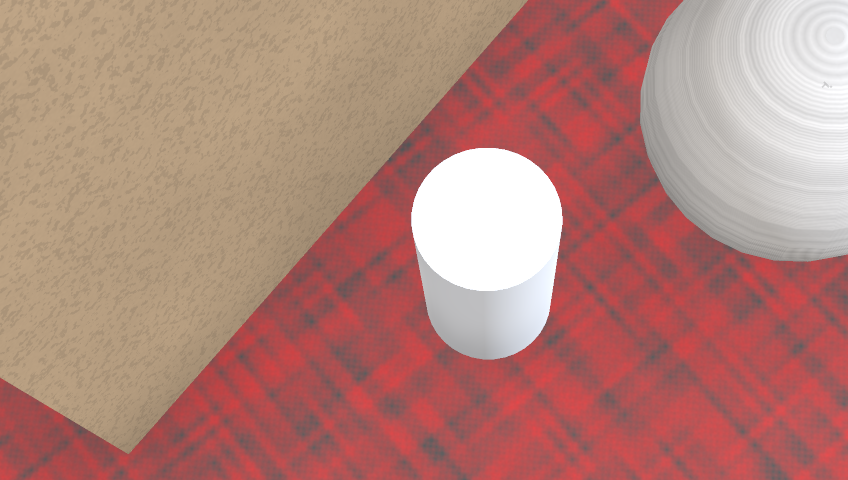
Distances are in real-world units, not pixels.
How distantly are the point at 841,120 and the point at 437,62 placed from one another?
10.2 cm

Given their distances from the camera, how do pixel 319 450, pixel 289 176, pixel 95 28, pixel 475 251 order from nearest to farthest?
1. pixel 95 28
2. pixel 475 251
3. pixel 289 176
4. pixel 319 450

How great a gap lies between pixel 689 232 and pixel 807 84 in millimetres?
73

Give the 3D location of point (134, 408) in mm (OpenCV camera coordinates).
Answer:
(-67, 39, 320)

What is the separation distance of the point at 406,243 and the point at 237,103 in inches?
3.95

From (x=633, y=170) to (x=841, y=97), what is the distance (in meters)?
0.079

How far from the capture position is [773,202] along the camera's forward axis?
29.3 cm

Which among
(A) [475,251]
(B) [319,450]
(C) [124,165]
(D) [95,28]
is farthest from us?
(B) [319,450]

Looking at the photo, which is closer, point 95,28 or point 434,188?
point 95,28

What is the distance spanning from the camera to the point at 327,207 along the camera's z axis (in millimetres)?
342

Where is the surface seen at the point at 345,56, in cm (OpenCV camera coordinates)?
(-1.6, -3.8, 28.8)

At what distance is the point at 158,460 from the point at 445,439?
0.231 feet

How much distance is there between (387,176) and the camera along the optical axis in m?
0.356

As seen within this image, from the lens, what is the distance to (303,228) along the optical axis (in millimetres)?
337

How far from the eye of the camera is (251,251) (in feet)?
1.041

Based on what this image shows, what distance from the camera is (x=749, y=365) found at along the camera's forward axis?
1.105ft

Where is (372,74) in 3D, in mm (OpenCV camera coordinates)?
(-12, -37, 308)

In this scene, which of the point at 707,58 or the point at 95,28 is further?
the point at 707,58

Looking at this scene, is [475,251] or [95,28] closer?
[95,28]

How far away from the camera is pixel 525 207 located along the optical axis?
0.934 feet

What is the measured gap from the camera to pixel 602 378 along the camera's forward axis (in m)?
0.338

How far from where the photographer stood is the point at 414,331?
0.344 m

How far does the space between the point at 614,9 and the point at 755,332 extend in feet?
0.308
